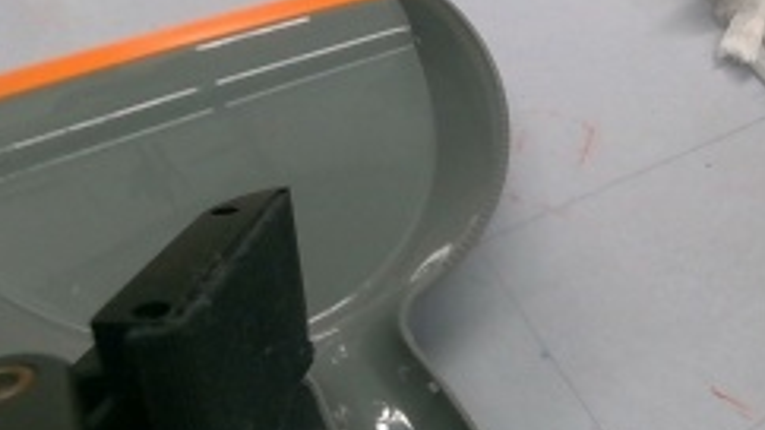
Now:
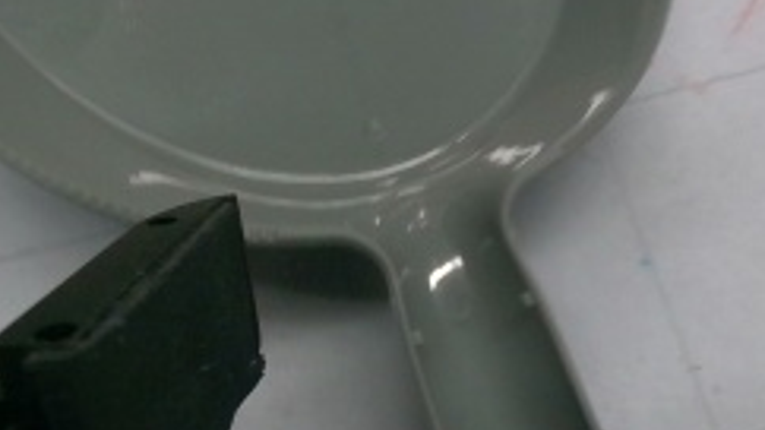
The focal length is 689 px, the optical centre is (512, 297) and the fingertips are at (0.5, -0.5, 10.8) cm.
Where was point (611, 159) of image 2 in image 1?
[499, 279]
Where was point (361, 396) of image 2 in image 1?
out of view
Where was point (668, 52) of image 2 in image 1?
[528, 188]
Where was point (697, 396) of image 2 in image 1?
out of view
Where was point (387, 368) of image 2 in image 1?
out of view
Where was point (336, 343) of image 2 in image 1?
out of view
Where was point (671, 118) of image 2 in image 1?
[542, 237]
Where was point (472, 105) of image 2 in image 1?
[376, 254]
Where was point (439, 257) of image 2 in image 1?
[359, 375]
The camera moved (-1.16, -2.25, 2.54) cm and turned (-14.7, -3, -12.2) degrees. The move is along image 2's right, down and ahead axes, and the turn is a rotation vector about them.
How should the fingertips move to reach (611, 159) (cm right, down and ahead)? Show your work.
Same point in image 1: (499, 279)
Lens distortion: small
With the camera's turn undone = (499, 279) rotated by (14.7, 3, 12.2) degrees = (559, 100)
Disparity in y = 100 − 159 = -59 px
Pixels from centre = 100 − 297 = -197 px
Depth = (focal length × move down − pixels from centre × move ahead) / disparity = (689 × (-2.25) − (-197) × 2.54) / (-59) = (-1550.25 − (-500.38)) / (-59) = -1049.87 / (-59) = 17.8 cm
Right of the camera = (x − centre x) × depth / focal length = (611 − 512) × 17.8 / 689 = 2.6 cm
Down from the camera = (y − centre y) × depth / focal length = (159 − 297) × 17.8 / 689 = -3.6 cm
Offset = (right, down, depth) − fingertips = (2.6, -3.6, 17.8) − (0.5, -0.5, 10.8) = (2.1, -3.1, 7.0) cm
Between the fingers? no
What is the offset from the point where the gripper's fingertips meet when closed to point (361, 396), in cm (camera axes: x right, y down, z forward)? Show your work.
Same point in image 1: out of view, so can't triangulate
Estimated depth ≈ 15.3 cm
Right of the camera = (x − centre x) × depth / focal length = (361 − 512) × 15.3 / 689 = -3.4 cm
Down from the camera = (y − centre y) × depth / focal length = (396 − 297) × 15.3 / 689 = 2.2 cm
Offset = (right, down, depth) − fingertips = (-3.4, 2.2, 15.3) − (0.5, -0.5, 10.8) = (-3.9, 2.7, 4.5) cm
Between the fingers? no
